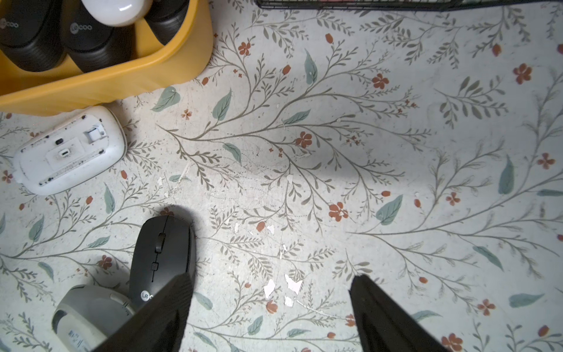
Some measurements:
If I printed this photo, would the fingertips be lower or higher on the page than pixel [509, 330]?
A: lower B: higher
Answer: B
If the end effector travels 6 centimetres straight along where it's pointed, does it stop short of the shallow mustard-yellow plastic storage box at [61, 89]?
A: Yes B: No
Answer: A
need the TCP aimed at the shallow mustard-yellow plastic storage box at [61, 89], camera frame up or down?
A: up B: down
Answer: A
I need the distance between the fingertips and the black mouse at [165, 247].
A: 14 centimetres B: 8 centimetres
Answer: A
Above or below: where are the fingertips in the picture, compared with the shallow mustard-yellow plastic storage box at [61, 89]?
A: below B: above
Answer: A
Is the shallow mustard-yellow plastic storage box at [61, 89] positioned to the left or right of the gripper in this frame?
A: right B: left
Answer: B
